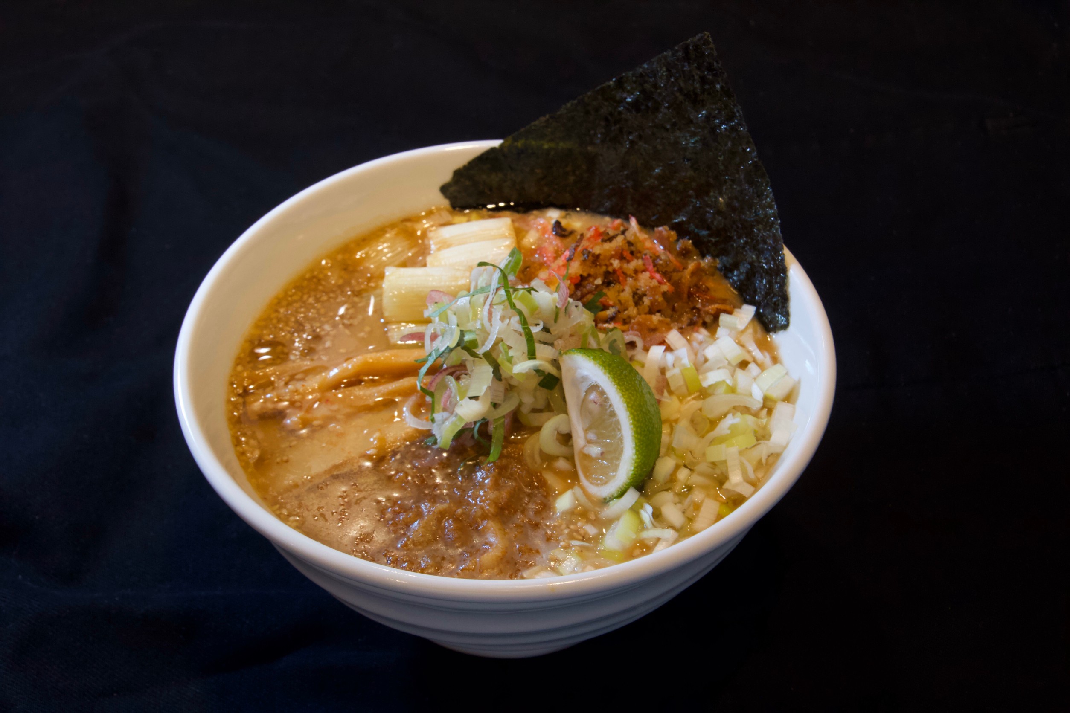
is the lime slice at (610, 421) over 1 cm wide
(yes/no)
Yes.
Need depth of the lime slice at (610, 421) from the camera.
Roughly 30.8 cm.
